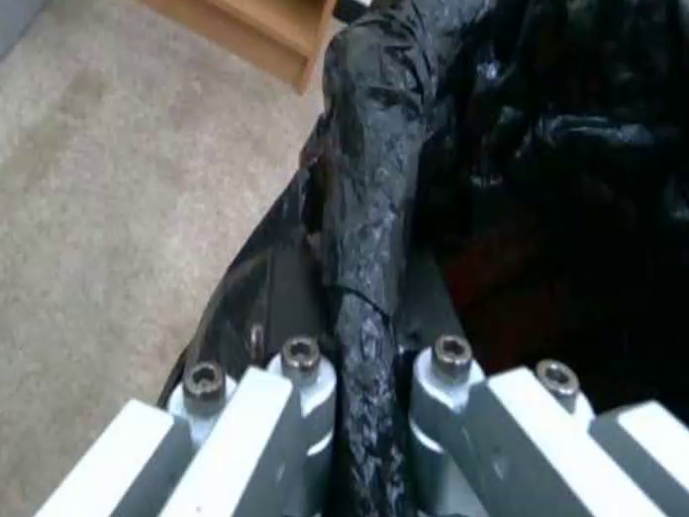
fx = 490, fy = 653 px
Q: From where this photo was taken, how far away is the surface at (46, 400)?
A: 401 millimeters.
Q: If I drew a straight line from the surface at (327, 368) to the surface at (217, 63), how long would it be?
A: 776 millimeters.
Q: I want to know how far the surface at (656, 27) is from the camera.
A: 167 millimeters.
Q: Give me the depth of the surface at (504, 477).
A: 78 millimeters.
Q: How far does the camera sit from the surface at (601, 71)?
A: 174 millimeters.
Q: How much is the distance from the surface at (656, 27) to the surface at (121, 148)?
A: 581 millimeters.
